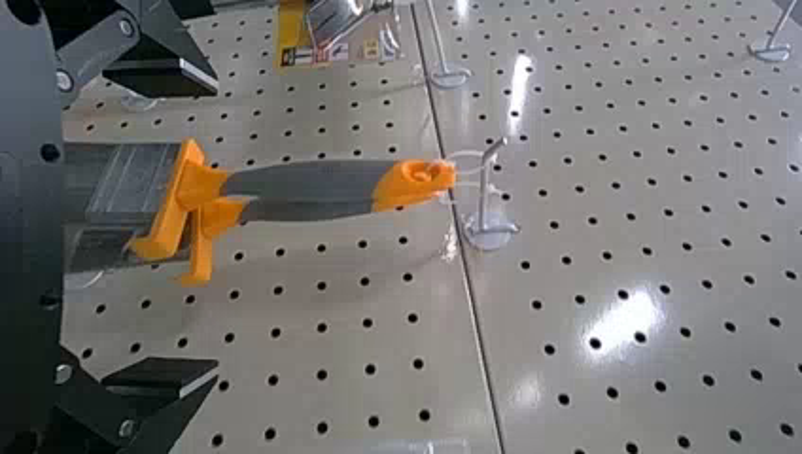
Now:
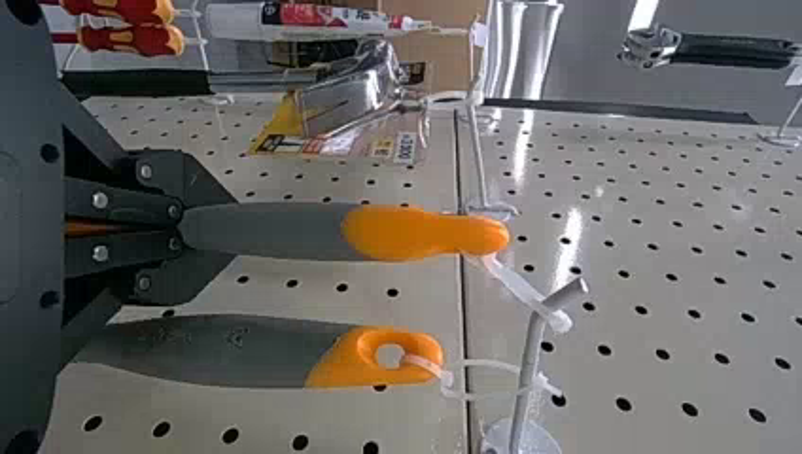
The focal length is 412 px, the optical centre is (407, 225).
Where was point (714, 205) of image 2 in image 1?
[617, 43]
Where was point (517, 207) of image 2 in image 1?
[470, 69]
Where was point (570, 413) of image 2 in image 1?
[513, 202]
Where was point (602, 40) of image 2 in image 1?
out of view
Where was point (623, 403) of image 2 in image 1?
[542, 192]
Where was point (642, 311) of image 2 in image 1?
[557, 135]
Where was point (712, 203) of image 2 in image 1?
[616, 42]
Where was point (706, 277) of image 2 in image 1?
[602, 104]
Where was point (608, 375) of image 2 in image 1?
[534, 178]
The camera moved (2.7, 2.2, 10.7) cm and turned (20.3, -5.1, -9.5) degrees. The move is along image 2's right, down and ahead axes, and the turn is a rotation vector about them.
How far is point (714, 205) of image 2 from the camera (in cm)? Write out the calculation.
Same point in image 1: (617, 43)
Lens distortion: small
Corrected for the turn = (617, 43) rotated by (-20.3, 5.1, 9.5) degrees = (663, 232)
Disparity in x = 663 − 714 = -51 px
Pixels from centre = 663 − 407 = 256 px
Depth = (focal length × move right − pixels from centre × move ahead) / disparity = (412 × 2.7 − 256 × 10.7) / (-51) = (1112.4 − 2739.2) / (-51) = -1626.8 / (-51) = 31.9 cm
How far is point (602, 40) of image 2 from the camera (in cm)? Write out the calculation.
Same point in image 1: out of view, so can't triangulate
Depth ≈ 120.1 cm
